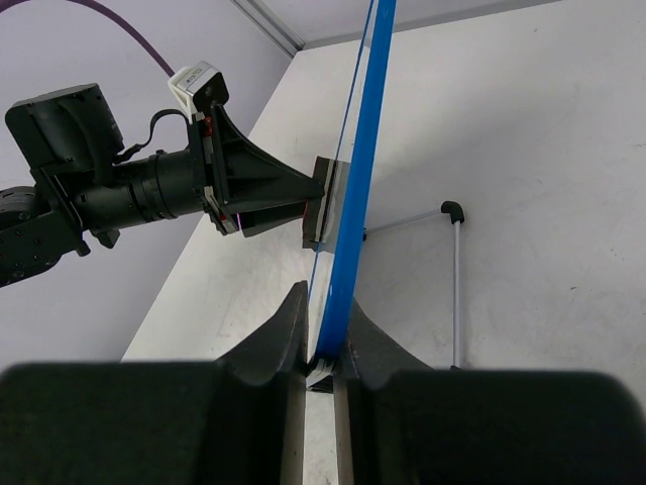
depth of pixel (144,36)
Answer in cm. It's about 62.9 cm away.
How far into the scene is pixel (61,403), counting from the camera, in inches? It's about 1.2 in away.
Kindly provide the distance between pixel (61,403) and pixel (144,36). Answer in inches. Around 29.3 in, point to point.
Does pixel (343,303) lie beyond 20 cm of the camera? No.
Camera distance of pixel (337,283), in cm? Its depth is about 9.3 cm.
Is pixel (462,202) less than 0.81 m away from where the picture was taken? Yes.
